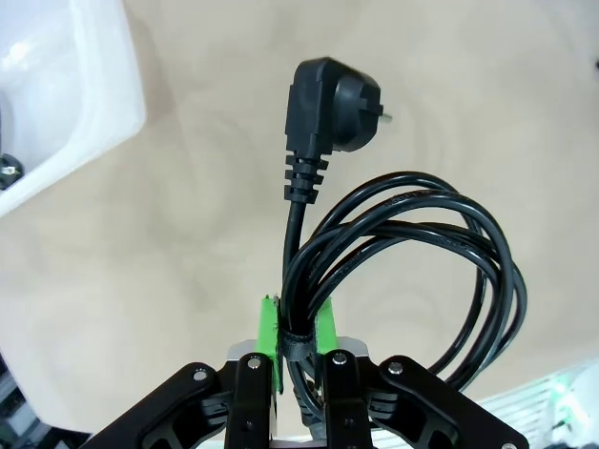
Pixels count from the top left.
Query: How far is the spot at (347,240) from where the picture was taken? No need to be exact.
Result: 12 cm
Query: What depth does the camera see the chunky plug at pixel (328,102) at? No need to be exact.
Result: 12 cm
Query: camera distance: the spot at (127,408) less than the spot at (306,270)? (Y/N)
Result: N
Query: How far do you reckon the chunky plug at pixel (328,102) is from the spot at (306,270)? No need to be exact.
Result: 6 cm
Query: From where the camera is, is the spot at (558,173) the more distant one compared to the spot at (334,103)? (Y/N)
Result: Y
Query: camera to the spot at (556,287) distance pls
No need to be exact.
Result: 31 cm
